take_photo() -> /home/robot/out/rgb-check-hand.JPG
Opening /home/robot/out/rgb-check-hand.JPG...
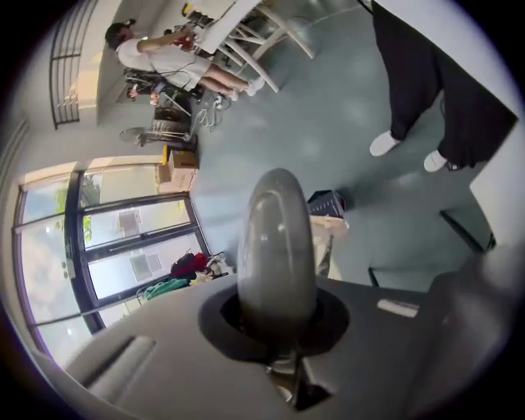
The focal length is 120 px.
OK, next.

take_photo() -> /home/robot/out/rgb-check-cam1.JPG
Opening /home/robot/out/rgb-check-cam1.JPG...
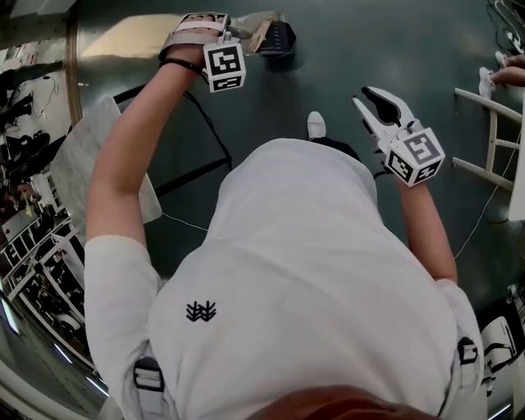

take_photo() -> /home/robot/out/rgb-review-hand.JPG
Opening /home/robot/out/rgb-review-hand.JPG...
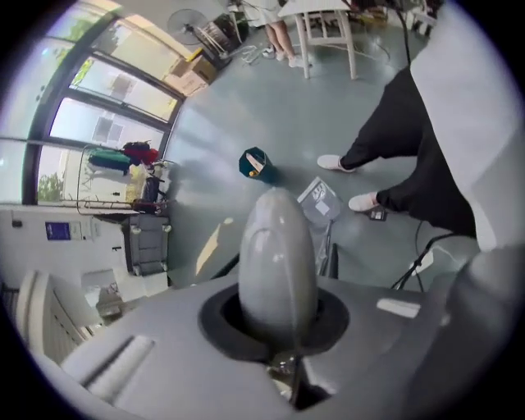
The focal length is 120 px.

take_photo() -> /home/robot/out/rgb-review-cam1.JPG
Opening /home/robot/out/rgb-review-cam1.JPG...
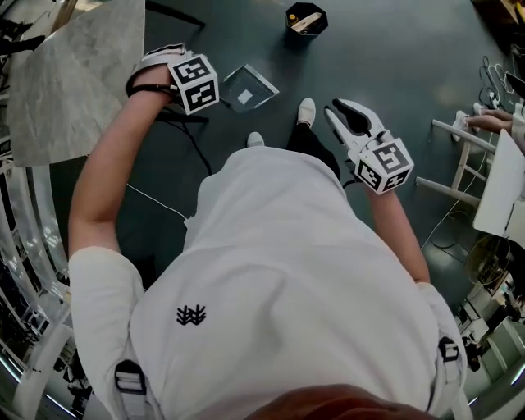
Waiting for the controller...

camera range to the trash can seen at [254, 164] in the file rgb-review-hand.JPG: 0.81m
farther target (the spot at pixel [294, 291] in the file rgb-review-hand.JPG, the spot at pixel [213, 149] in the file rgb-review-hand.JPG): the spot at pixel [213, 149] in the file rgb-review-hand.JPG
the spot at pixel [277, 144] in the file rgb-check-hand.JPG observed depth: 0.95m
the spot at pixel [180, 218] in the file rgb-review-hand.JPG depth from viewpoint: 1.52m
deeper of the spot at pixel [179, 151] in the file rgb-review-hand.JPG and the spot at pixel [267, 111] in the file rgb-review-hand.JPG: the spot at pixel [179, 151] in the file rgb-review-hand.JPG
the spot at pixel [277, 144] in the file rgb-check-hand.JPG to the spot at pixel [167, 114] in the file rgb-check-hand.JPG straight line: 2.55m
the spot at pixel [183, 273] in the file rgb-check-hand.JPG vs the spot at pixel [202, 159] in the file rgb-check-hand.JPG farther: the spot at pixel [202, 159] in the file rgb-check-hand.JPG
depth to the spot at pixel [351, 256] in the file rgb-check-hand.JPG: 0.74m
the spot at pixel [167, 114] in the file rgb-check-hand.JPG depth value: 1.70m
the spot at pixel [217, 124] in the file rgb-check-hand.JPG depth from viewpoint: 1.43m
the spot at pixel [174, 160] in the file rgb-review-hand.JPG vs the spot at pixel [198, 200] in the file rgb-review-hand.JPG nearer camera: the spot at pixel [198, 200] in the file rgb-review-hand.JPG
